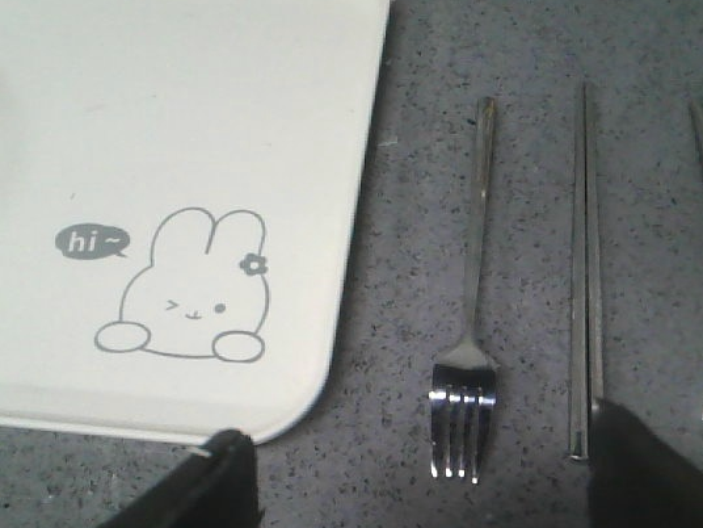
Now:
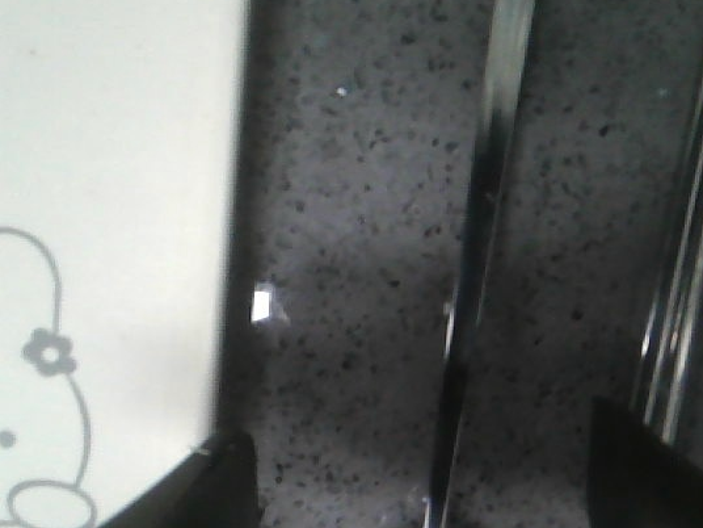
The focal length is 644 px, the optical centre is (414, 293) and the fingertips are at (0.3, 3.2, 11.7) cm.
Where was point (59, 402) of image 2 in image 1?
[254, 288]
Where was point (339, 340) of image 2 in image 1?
[408, 260]
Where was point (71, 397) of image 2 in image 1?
[261, 285]
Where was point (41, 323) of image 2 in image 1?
[251, 251]
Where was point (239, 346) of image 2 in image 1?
[354, 260]
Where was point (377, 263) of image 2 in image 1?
[427, 224]
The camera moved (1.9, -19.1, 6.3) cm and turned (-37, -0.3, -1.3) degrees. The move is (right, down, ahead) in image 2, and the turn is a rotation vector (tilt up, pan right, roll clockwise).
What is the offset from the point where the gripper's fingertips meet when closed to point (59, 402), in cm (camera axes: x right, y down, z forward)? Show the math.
In image 1: (254, 288)
Lens distortion: small
Without the rotation = (254, 288) rotated by (37, 0.3, 1.3) degrees = (222, -205)
Disparity in y = -205 − 402 = -607 px
Pixels from centre = -205 − 293 = -498 px
Depth = (focal length × move down − pixels from centre × move ahead) / disparity = (644 × (-19.1) − (-498) × 6.3) / (-607) = (-12300.4 − (-3137.4)) / (-607) = -9163 / (-607) = 15.1 cm
Right of the camera = (x − centre x) × depth / focal length = (59 − 414) × 15.1 / 644 = -8.3 cm
Down from the camera = (y − centre y) × depth / focal length = (402 − 293) × 15.1 / 644 = 2.6 cm
From the fingertips = (right, down, depth) − fingertips = (-8.3, 2.6, 15.1) − (0.3, 3.2, 11.7) = (-8.6, -0.6, 3.4) cm
If I closed now, would that point be between the fingertips? no
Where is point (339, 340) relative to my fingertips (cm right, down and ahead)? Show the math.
In image 1: (408, 260)
Lens distortion: small
Without the rotation = (408, 260) rotated by (37, 0.3, 1.3) degrees = (417, -246)
Disparity in y = -246 − 340 = -586 px
Pixels from centre = -246 − 293 = -539 px
Depth = (focal length × move down − pixels from centre × move ahead) / disparity = (644 × (-19.1) − (-539) × 6.3) / (-586) = (-12300.4 − (-3395.7)) / (-586) = -8904.7 / (-586) = 15.2 cm
Right of the camera = (x − centre x) × depth / focal length = (339 − 414) × 15.2 / 644 = -1.8 cm
Down from the camera = (y − centre y) × depth / focal length = (340 − 293) × 15.2 / 644 = 1.1 cm
From the fingertips = (right, down, depth) − fingertips = (-1.8, 1.1, 15.2) − (0.3, 3.2, 11.7) = (-2.1, -2.1, 3.5) cm
If I closed now, would that point be between the fingertips? no
